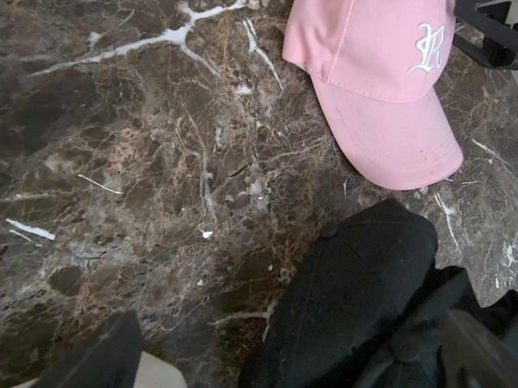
If the gripper swept sideways toward the pink cap seen at (371, 27), which of its sides, left or right, would the gripper reach first, as seen from the camera?
Options: right | left
-> left
Suppose someone pokes the pink cap seen at (371, 27) so it slides right in the picture; does it go away from the centre or toward the centre of the frame?
Options: toward the centre | away from the centre
-> away from the centre
Sweeping your gaze down the frame from its upper edge, which would you notice first, the brim seen at (398, 144) or the pink cap seen at (371, 27)?
Options: the brim | the pink cap
-> the pink cap
If you read the photo like a line of English text, does the brim seen at (398, 144) come after or before the middle?
Options: after | before
-> after
Suppose the picture were reflected as in a mirror. Where would the gripper sit relative to the brim seen at (398, 144), left or right?
Options: left | right
-> right
